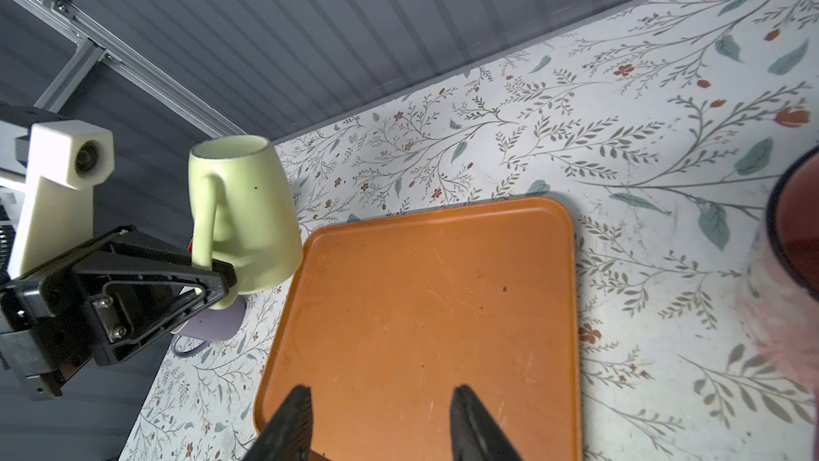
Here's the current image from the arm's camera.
For the fingertips to be even with the orange tray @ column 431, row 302, the arm must advance 20.6 cm.
Right now, the yellow-green mug is 16.4 cm from the gripper tips.
The sideways correction needed to align the end effector with the orange tray is 4.8 cm right.
